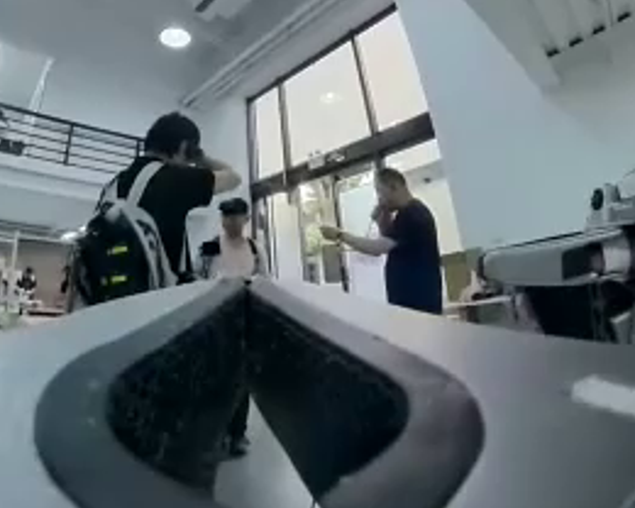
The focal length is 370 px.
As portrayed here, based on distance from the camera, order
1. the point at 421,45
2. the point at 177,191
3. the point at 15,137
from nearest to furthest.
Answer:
1. the point at 177,191
2. the point at 421,45
3. the point at 15,137

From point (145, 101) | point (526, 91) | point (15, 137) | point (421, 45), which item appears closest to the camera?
point (526, 91)

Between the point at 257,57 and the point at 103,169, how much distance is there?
10.526 ft

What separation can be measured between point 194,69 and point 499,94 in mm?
5645

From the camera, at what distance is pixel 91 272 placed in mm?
989

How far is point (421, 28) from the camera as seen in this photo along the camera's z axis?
12.511ft

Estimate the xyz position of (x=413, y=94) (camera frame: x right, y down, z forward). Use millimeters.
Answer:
(1275, -1893, 4352)

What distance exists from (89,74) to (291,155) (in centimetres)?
426.3

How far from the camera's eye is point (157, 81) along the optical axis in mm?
6385

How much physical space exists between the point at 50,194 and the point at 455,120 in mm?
5760

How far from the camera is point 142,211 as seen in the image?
102.3 centimetres

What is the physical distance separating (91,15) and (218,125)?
10.428 ft

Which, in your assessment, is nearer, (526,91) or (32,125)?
(526,91)

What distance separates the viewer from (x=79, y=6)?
14.270ft

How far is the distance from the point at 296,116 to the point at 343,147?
1.148 meters

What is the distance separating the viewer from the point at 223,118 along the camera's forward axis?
21.139 feet

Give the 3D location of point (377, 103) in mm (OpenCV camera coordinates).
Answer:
(860, -1928, 4706)

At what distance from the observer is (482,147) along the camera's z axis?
3.583 meters

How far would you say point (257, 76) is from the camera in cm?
579.2

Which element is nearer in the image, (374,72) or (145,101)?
(374,72)

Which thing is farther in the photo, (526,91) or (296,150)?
(296,150)

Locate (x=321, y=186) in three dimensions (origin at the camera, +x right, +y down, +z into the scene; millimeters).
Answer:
(67, -940, 5357)

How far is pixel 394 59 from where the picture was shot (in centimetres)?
447.5
